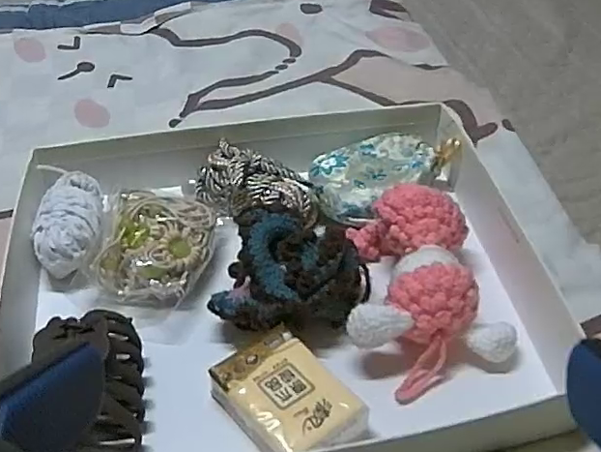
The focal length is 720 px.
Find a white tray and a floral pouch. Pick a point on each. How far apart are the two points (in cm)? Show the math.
White tray: at (481, 194), depth ≈ 49.2 cm
Floral pouch: at (375, 165), depth ≈ 50.9 cm
Gap in the image plane ≈ 7.6 cm
Depth gap = 50.9 - 49.2 = 1.7 cm
Distance = √(gap in the image plane² + depth gap²) = √(7.6² + 1.7²) = 7.8 cm
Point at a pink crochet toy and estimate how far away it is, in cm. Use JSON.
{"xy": [423, 271], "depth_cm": 40.1}
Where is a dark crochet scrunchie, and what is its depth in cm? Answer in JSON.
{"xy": [293, 271], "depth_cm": 40.5}
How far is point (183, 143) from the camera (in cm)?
51.9
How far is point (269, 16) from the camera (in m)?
0.74
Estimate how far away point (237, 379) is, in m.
0.37
